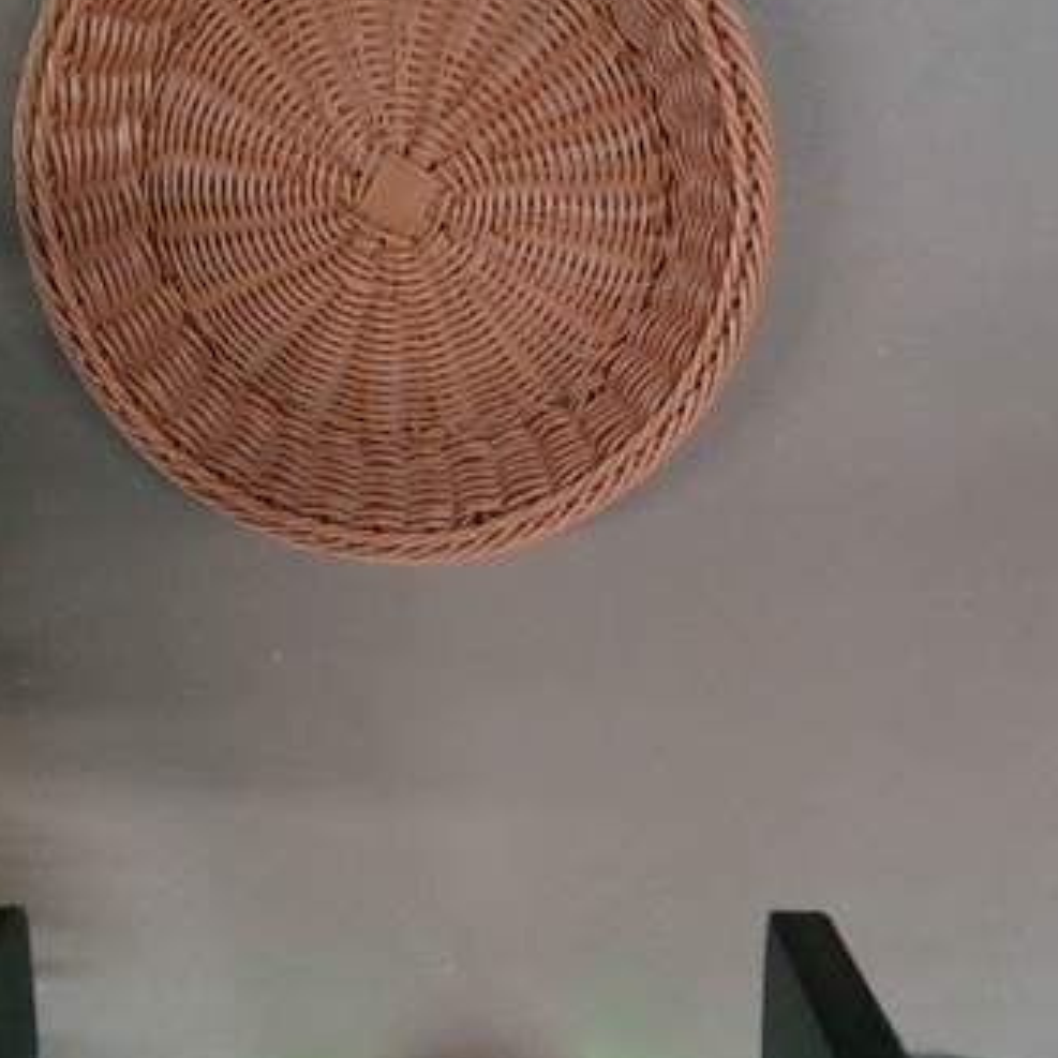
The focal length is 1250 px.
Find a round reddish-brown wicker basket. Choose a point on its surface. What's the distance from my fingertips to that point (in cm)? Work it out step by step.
Where the fingertips would meet: at (408, 931), depth ≈ 16.3 cm
Round reddish-brown wicker basket: at (397, 127), depth ≈ 50.3 cm
Forward = object depth - fingertip depth = 50.3 - 16.3 = 34.0 cm
Right of the fingertips ≈ -3.0 cm
Down from the fingertips ≈ -21.6 cm
Straight-line distance = sqrt(forward^2 + right^2 + down^2) = sqrt(34.0^2 + (-3.0)^2 + (-21.6)^2) = 40.4 cm
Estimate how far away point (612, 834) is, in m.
0.653
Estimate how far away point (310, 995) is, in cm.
71.2
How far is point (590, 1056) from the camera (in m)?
0.716
